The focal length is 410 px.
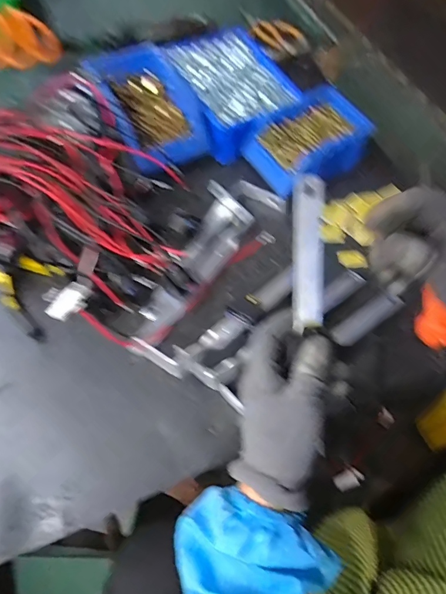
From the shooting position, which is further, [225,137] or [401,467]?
[401,467]

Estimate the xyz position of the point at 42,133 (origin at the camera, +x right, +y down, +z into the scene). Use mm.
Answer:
(-216, -192, 535)

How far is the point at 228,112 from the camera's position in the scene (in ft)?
2.108

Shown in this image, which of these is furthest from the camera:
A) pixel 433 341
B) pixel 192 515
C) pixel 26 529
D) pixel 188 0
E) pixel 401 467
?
pixel 401 467

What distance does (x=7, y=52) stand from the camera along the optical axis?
66.6 centimetres

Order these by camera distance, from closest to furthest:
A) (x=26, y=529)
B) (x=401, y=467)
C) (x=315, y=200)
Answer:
(x=315, y=200)
(x=26, y=529)
(x=401, y=467)

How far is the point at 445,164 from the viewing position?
5.882ft

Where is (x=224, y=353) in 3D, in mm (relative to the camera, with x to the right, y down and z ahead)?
(3, 62, 438)

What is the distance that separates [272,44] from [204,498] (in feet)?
2.581

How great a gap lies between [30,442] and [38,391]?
56 mm

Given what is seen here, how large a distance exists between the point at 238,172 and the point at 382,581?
603mm

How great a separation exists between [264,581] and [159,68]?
0.682 metres

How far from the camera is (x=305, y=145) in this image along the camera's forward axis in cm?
60.8

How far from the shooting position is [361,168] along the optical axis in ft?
2.016

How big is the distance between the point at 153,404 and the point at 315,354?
8.45 inches

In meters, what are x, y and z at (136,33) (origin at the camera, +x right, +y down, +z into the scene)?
(-0.144, -0.442, 0.772)

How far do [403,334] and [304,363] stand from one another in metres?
0.242

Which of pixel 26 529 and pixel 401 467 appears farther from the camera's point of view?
pixel 401 467

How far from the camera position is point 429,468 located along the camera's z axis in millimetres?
1027

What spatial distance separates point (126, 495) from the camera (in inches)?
15.58

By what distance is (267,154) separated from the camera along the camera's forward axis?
23.88 inches

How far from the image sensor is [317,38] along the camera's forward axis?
2.761ft

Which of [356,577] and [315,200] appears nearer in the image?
[315,200]
